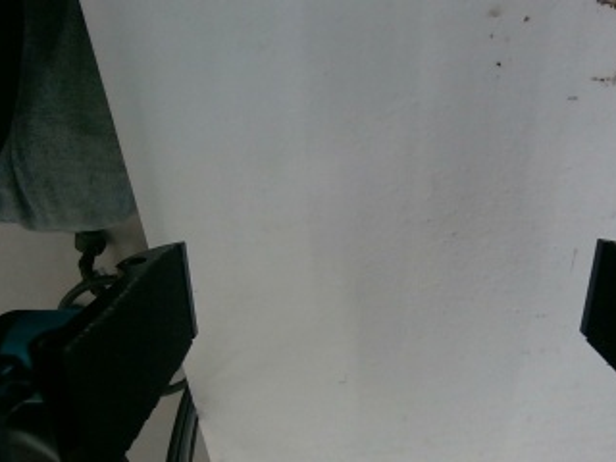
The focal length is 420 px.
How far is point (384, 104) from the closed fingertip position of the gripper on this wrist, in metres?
0.11

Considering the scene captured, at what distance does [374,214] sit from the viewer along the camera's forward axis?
0.713ft

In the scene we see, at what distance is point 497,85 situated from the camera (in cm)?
19.0

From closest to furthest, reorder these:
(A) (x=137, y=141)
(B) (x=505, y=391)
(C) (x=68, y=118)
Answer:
(A) (x=137, y=141), (B) (x=505, y=391), (C) (x=68, y=118)

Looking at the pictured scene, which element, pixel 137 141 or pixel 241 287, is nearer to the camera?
pixel 137 141

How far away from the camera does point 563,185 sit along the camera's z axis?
20.4cm

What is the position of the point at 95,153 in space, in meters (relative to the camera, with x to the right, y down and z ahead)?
(-0.160, -0.059, 0.328)

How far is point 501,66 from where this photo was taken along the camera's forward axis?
0.19 meters

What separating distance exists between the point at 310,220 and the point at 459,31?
0.373 feet

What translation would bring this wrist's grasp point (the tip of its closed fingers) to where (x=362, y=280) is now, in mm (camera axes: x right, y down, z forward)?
(13, 21, 121)

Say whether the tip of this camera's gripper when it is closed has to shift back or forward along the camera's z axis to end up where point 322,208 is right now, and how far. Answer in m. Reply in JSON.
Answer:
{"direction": "forward", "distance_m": 0.107}

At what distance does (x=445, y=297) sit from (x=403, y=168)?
8.0 cm

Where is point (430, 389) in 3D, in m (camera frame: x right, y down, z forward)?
(0.078, 0.101, 0.259)

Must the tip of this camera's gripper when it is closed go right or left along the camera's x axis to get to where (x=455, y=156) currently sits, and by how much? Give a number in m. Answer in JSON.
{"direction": "right", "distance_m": 0.055}

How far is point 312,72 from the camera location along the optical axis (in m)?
0.19

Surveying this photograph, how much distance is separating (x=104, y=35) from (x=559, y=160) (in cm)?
22.3

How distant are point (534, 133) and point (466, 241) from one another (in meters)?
0.06

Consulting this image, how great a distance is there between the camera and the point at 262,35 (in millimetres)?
190

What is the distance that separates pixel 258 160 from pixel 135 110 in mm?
62

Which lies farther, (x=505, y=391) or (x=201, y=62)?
(x=505, y=391)

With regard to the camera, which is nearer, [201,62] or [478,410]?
[201,62]

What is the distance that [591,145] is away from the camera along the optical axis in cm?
19.6

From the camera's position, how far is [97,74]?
303 mm

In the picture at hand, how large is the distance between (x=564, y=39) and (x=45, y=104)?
0.33 metres

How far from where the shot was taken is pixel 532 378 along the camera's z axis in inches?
9.89

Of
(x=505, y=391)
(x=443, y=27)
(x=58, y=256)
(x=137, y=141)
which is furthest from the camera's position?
(x=58, y=256)

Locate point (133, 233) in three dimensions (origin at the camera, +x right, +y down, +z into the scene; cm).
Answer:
(-36.6, 0.6, 91.7)
